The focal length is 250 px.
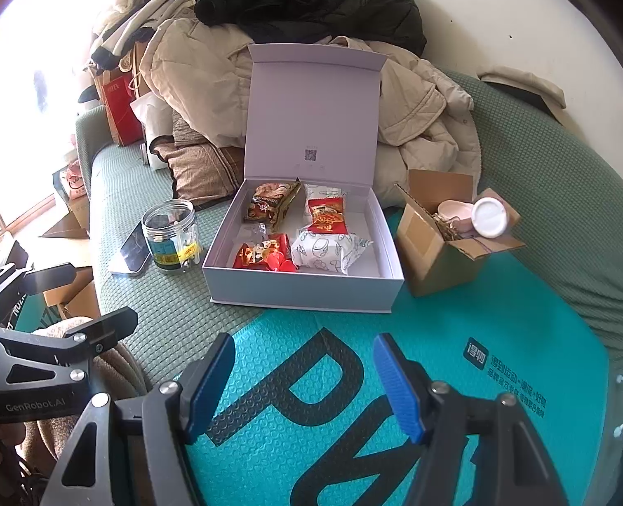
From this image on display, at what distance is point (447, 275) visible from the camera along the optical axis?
313 millimetres

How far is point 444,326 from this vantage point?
0.960 ft

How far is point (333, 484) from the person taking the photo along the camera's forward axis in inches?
6.08

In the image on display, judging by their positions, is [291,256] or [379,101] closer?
[291,256]

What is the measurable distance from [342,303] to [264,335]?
0.10 m

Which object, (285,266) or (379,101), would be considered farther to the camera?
(379,101)

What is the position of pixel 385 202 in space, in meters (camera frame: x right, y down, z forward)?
(0.137, -0.095, 0.451)

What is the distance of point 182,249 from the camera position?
300 millimetres

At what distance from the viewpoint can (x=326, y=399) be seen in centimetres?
22.0

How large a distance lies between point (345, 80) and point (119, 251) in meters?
0.48

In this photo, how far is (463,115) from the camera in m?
0.41

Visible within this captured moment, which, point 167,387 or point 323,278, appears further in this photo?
point 323,278

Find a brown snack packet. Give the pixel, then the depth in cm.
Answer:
[271,203], 37.8 cm

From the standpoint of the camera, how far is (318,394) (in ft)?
0.73

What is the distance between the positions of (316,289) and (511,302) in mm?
350

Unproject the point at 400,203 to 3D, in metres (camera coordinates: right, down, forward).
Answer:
(0.168, -0.096, 0.455)

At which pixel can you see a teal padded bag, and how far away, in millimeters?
(347, 418), 207 millimeters

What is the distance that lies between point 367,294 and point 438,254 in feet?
0.32

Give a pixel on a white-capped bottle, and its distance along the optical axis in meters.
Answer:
(490,218), 0.251 meters

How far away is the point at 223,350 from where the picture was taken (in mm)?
99

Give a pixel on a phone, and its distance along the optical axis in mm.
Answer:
[135,253], 331 mm

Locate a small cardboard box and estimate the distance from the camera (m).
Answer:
[442, 249], 0.265 m

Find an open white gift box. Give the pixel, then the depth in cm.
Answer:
[306, 290], 27.3 cm
